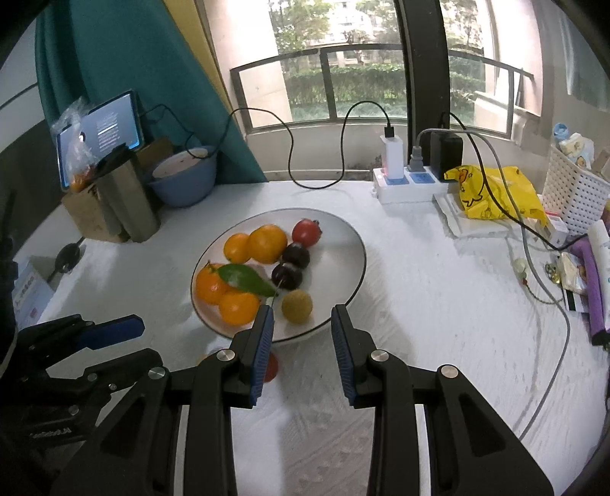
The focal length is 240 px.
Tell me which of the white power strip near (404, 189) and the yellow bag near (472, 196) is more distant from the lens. the white power strip
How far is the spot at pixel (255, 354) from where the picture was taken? 3.1 in
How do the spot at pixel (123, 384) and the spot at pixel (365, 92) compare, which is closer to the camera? the spot at pixel (123, 384)
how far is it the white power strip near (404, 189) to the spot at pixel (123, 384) 14.2 in
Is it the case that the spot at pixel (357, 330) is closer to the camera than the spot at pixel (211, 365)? nope
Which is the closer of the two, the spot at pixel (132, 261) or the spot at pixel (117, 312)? the spot at pixel (117, 312)
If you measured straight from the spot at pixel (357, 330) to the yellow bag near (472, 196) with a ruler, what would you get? 9.3 in
